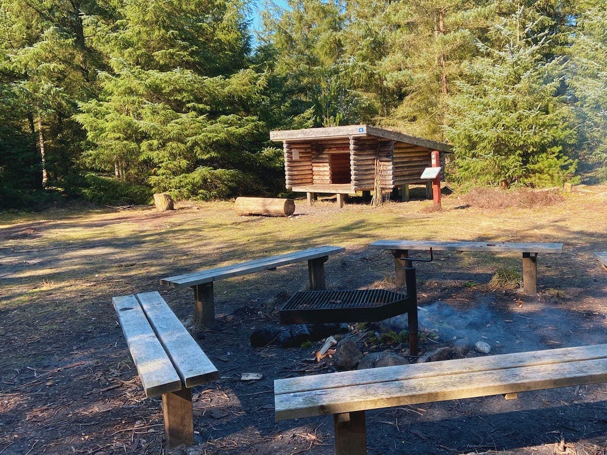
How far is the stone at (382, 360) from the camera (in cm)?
381.6
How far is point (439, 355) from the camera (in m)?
3.945
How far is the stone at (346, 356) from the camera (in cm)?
398.4
